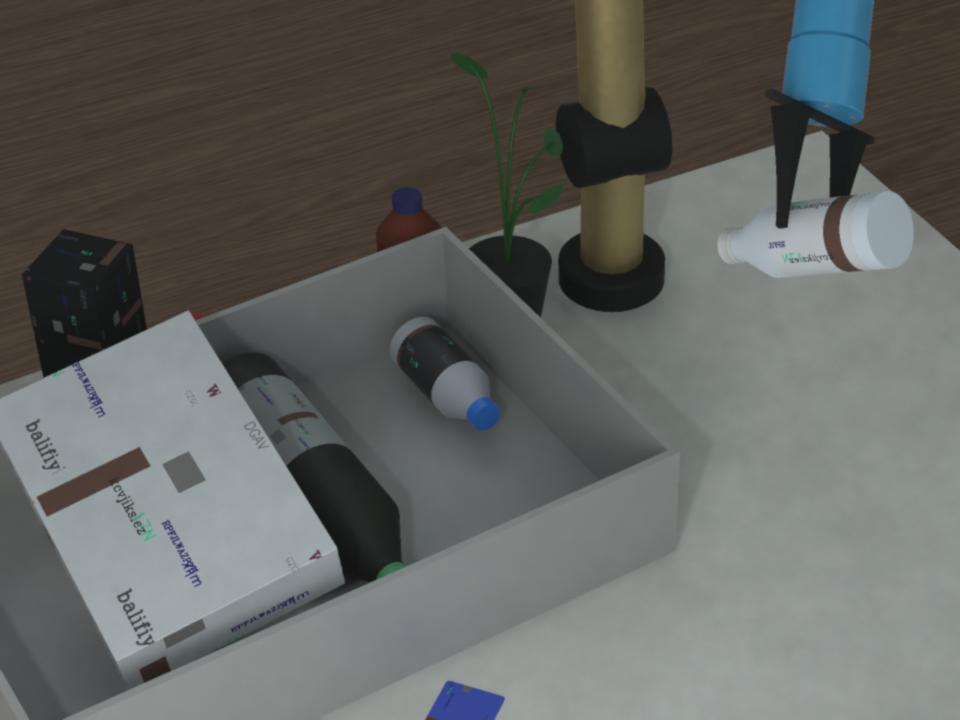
Operator: Less than 8 feet between the lens and the bottle at x=825, y=236?
Options: No | Yes
Robot: Yes
Operator: Work out which of the point at x=639, y=541 and the point at x=686, y=226 is closer to the camera.
Options: the point at x=686, y=226 | the point at x=639, y=541
Robot: the point at x=639, y=541
Operator: So how far away from us is the box at x=165, y=500 in this picture?
Options: 2.7 feet | 5.7 feet
Robot: 5.7 feet
Operator: I'd like to know the distance between the box at x=165, y=500 and the bottle at x=825, y=236.
Options: 1.0 feet | 1.9 feet | 3.6 feet
Robot: 1.9 feet
Operator: The point at x=333, y=613 vs the point at x=466, y=272, which is nearer the lens?
Options: the point at x=333, y=613 | the point at x=466, y=272
Robot: the point at x=333, y=613
Operator: Verify: the point at x=361, y=658 has smaller depth from the camera than the point at x=663, y=260.
Options: Yes | No
Robot: Yes
Operator: Along the viewing direction, how far away is the point at x=44, y=577?
Options: 3.4 feet | 6.1 feet
Robot: 6.1 feet
